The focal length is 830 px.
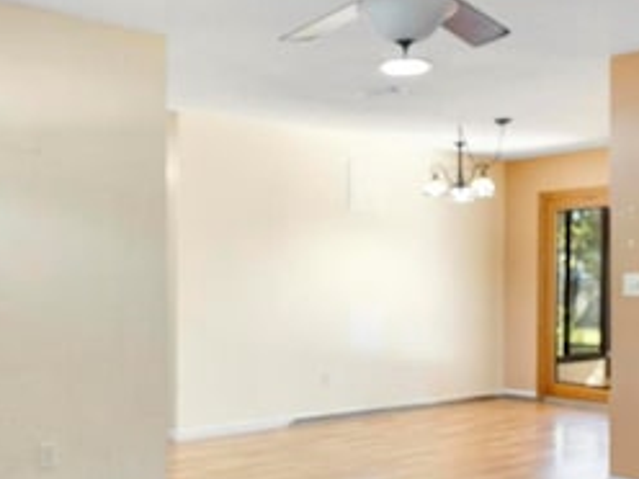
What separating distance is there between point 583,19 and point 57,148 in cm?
268

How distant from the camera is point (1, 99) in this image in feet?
12.8

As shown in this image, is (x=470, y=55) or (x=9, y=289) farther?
(x=470, y=55)

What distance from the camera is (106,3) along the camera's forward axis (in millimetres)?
3973

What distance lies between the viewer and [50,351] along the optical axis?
3.98 m

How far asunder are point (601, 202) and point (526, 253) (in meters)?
0.95

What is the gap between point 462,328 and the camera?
855 cm

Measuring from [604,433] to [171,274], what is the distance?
146 inches

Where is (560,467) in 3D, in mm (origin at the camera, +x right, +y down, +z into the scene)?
(1588, 1514, 5402)

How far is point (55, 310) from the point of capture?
4.00m

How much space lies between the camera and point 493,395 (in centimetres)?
883

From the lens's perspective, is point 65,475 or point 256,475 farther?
point 256,475

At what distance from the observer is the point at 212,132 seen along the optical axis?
261 inches

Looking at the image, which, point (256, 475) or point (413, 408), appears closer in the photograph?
point (256, 475)

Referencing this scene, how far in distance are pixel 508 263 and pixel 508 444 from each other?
10.3ft

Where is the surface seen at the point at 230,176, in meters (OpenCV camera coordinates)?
(-0.73, -0.50, 6.74)

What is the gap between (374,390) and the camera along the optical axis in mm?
7708

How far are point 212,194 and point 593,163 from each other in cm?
393

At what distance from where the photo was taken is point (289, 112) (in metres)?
6.40

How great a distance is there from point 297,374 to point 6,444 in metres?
3.54

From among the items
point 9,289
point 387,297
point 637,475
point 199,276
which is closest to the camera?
point 9,289

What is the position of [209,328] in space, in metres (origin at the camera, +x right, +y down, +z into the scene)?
(-0.88, 0.72, 6.53)

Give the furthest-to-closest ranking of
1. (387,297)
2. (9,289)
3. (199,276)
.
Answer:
(387,297)
(199,276)
(9,289)
